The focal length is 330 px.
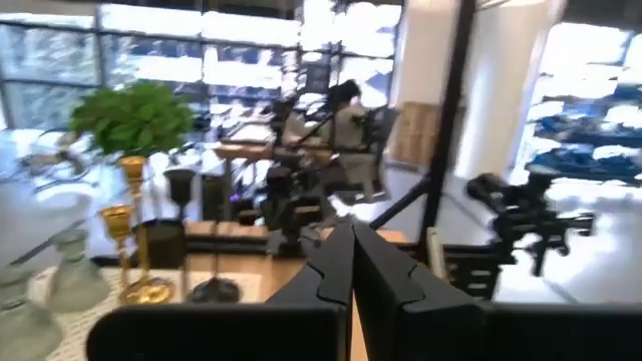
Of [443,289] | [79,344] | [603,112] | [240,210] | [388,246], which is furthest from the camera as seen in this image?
[603,112]

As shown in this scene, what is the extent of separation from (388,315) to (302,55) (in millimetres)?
4049

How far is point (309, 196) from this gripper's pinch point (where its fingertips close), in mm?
596

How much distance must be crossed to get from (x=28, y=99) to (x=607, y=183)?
7655 mm

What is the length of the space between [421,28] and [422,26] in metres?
0.029

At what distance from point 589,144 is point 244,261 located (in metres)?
5.358

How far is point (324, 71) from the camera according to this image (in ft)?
12.806

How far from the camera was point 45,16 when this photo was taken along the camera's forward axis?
3620 millimetres

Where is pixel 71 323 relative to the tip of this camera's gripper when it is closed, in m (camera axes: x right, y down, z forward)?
(-0.317, 0.151, 0.283)

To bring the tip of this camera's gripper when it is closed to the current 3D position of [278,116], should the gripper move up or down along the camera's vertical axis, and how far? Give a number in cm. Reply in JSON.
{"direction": "up", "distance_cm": 46.1}

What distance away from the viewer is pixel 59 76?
12.486 ft

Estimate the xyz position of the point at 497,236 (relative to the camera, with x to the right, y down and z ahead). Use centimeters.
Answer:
(51.4, 15.4, 95.5)

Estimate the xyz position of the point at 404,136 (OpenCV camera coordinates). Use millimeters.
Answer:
(1197, -691, 4768)

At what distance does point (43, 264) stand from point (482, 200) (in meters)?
2.698

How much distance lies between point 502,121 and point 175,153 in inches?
189.67

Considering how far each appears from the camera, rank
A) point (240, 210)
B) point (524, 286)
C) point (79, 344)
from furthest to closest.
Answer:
point (524, 286)
point (240, 210)
point (79, 344)

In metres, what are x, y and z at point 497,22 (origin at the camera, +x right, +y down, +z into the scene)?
(2.387, -2.217, 4.417)

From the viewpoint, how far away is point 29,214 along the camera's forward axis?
9.357ft

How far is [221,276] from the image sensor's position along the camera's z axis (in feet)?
1.672

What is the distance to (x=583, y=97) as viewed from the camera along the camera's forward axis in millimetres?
4482

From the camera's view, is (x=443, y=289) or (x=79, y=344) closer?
(x=443, y=289)

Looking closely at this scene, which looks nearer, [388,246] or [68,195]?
[388,246]

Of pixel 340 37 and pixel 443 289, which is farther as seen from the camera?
pixel 340 37

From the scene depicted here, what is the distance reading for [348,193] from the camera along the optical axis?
2.781 meters

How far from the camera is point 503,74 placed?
173.68 inches

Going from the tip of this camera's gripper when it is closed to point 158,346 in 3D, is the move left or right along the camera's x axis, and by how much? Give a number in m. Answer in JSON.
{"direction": "left", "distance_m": 0.029}

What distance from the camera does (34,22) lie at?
11.977 feet
